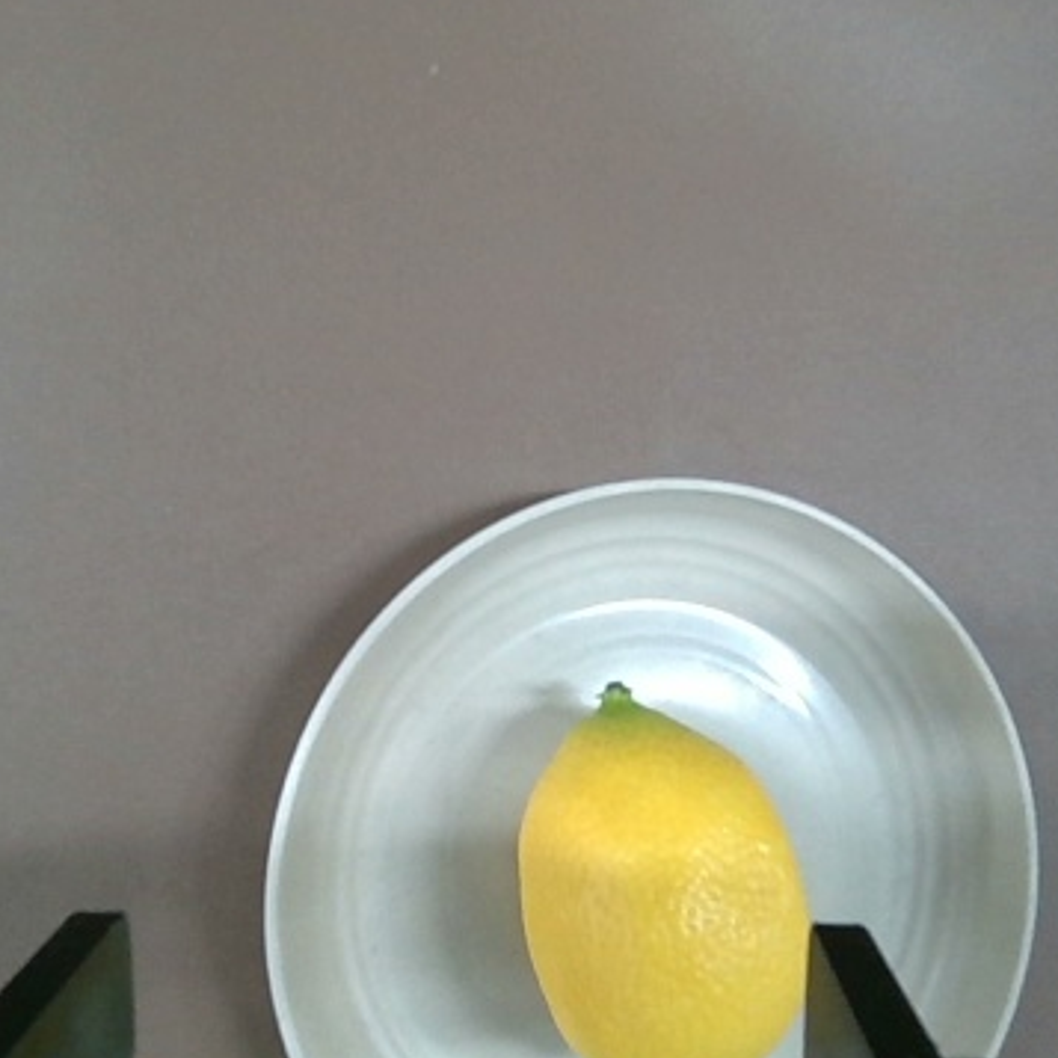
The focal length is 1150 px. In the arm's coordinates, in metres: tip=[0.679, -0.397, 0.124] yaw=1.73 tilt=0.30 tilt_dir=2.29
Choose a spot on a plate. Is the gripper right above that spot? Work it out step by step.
Plate: at (383, 857)
Where the gripper would land: (380, 839)
Gap right in the image ≈ 0.001 m
Gap up in the image ≈ -0.004 m
Image right, in the arm's axes = (cos(yaw), sin(yaw)) = (cos(1.73), sin(1.73)) = (-0.159, 0.987)
Image up, in the arm's axes = (-sin(yaw), cos(yaw)) = (-0.987, -0.159)
Move = gap right × image right + gap up × image up = 0.001 × (-0.159, 0.987) + (-0.004) × (-0.987, -0.159) = (0.004, 0.002) m
Goal = tip + move = (0.679, -0.397) + (0.004, 0.002) = (0.683, -0.395) m
Length of the move = √(0.004² + 0.002²) = 0.004 m
Lined up (within 0.02 m)? 0.004 < 0.02, so yes
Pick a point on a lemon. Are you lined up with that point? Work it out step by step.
Lemon: at (665, 905)
Where the gripper would land: (380, 839)
Gap right in the image ≈ 0.054 m
Gap up in the image ≈ -0.009 m
Image right, in the arm's axes = (cos(yaw), sin(yaw)) = (cos(1.73), sin(1.73)) = (-0.159, 0.987)
Image up, in the arm's axes = (-sin(yaw), cos(yaw)) = (-0.987, -0.159)
Move = gap right × image right + gap up × image up = 0.054 × (-0.159, 0.987) + (-0.009) × (-0.987, -0.159) = (0.000, 0.055) m
Goal = tip + move = (0.679, -0.397) + (0.000, 0.055) = (0.679, -0.342) m
Length of the move = √(0.000² + 0.055²) = 0.055 m
Lined up (within 0.02 m)? 0.055 ≥ 0.02, so no
